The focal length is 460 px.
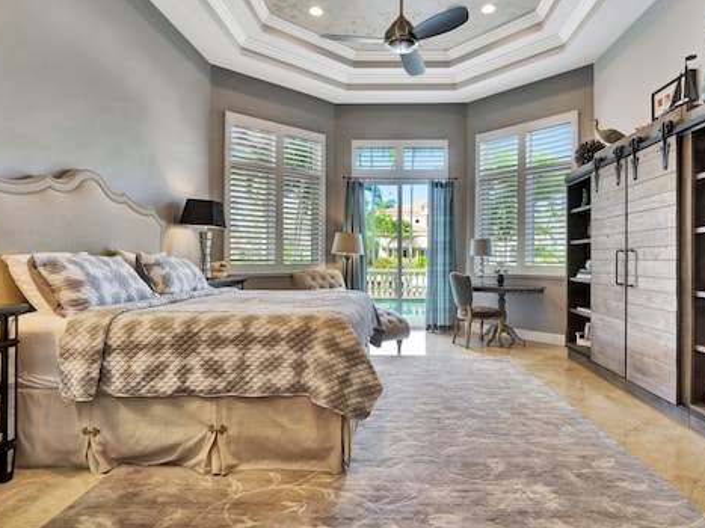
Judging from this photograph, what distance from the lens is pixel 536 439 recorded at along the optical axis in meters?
2.64

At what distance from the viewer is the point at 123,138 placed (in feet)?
13.5

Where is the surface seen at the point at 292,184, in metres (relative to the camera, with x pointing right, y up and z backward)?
(-0.81, 1.09, -6.48)

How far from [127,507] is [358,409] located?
106 centimetres

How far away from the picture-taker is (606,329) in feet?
12.7

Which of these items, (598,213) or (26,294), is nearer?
(26,294)

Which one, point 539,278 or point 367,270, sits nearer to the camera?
point 539,278

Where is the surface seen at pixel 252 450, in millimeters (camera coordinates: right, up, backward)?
(-496, -944, -2361)

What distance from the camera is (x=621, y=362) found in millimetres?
3603

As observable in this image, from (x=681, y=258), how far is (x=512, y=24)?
3.61 metres

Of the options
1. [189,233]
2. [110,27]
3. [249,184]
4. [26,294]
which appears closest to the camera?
[26,294]

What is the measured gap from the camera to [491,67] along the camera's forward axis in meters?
5.79

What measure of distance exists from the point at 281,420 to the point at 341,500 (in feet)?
1.65

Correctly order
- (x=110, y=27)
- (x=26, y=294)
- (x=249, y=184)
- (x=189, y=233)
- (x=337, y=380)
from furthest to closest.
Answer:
(x=249, y=184)
(x=189, y=233)
(x=110, y=27)
(x=26, y=294)
(x=337, y=380)

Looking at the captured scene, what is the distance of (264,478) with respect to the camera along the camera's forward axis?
2.26 meters

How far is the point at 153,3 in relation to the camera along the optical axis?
14.8 feet

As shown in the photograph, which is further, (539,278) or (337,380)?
(539,278)

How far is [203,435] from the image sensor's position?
7.77 feet

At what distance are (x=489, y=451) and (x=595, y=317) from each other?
88.7 inches

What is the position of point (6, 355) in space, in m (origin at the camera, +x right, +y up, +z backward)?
(-1.61, -0.43, -2.29)

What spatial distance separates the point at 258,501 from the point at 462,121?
6011mm

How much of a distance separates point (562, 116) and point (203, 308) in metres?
5.05

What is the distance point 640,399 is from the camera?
3.35m
